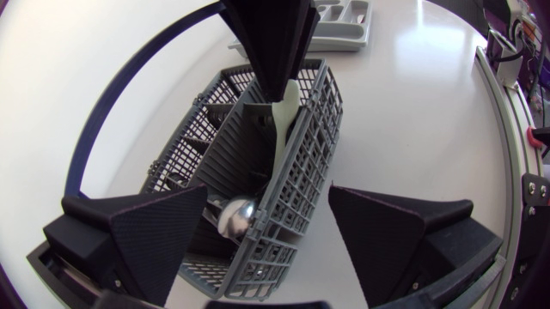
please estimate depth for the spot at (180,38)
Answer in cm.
62.8 centimeters

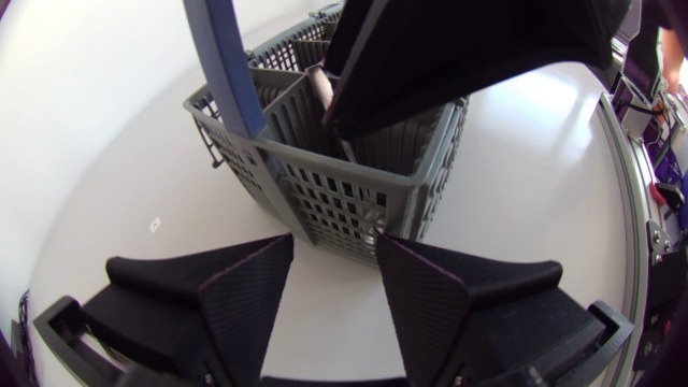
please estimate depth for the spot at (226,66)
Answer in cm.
7.1 centimeters

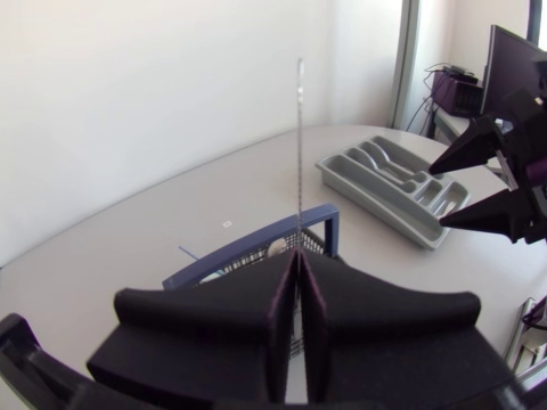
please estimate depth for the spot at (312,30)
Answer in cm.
73.0 centimeters

